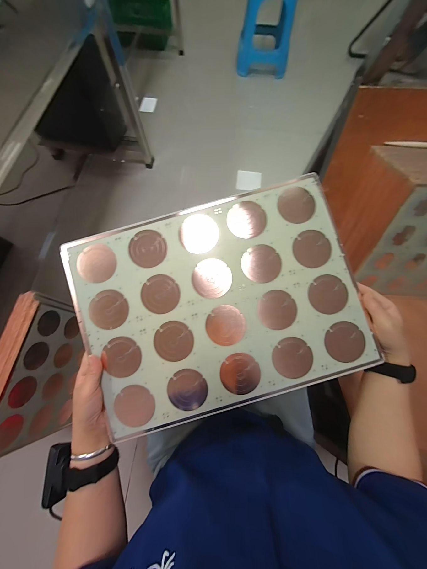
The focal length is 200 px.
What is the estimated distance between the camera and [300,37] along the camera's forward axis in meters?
1.26

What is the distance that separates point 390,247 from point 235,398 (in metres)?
0.55

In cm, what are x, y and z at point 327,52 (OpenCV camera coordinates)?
(70.3, -142.8, 124.2)

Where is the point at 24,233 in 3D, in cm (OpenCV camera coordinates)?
(-95.8, -25.9, 102.5)

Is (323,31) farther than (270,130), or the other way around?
(270,130)

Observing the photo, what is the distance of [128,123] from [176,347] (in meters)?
1.27

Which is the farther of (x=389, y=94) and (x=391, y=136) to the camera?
(x=391, y=136)

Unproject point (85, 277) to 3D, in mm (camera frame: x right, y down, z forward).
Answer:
(-209, -11, 328)

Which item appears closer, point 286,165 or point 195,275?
point 195,275

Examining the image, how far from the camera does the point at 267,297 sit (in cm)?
33.3

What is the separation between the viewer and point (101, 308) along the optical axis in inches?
13.06

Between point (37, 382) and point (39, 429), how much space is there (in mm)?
131

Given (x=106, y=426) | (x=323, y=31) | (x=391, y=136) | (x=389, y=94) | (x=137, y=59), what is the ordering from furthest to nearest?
(x=137, y=59) > (x=323, y=31) > (x=391, y=136) > (x=389, y=94) > (x=106, y=426)

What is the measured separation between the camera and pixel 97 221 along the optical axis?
1062 millimetres

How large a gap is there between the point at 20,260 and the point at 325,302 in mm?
1360

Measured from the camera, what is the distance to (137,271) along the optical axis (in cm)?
33.8

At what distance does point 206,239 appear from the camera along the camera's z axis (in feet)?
1.11

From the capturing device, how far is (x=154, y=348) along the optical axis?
329 mm

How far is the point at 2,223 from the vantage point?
94.4 cm

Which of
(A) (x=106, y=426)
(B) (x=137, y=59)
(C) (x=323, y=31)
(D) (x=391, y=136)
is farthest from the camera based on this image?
(B) (x=137, y=59)

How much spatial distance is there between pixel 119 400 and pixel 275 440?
0.977 feet

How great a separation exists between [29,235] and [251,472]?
1.36 m

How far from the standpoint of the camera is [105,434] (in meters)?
0.32
